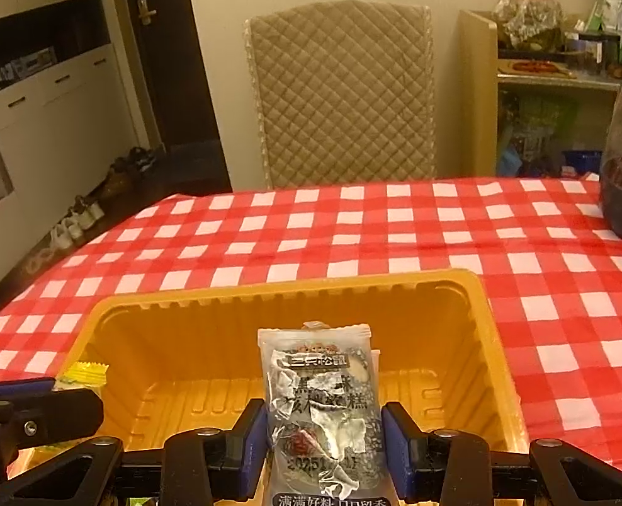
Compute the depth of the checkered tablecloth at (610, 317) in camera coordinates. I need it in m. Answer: 0.33 metres
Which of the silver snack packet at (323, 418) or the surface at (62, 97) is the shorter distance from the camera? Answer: The silver snack packet at (323, 418)
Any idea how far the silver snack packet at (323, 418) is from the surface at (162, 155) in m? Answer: 3.27 metres
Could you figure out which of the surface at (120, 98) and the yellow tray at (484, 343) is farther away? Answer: The surface at (120, 98)
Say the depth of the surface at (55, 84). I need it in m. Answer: 2.23 metres
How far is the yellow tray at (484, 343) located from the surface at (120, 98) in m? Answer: 3.15 metres
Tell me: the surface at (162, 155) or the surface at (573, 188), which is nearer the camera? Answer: The surface at (573, 188)
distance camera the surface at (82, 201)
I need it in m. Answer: 2.46 metres
